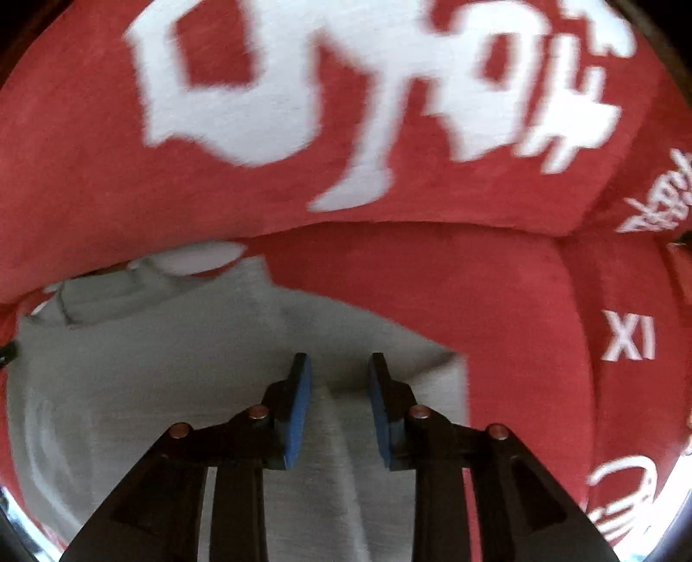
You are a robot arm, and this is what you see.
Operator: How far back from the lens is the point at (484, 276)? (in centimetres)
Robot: The depth is 16.4 cm.
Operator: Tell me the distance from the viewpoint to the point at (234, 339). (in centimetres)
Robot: About 14.9 cm.
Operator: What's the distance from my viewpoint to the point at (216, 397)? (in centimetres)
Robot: Close to 13.8 cm.
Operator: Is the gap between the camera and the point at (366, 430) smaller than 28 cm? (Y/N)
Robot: Y.
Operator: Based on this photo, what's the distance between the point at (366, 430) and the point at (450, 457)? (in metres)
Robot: Just about 0.076 m.
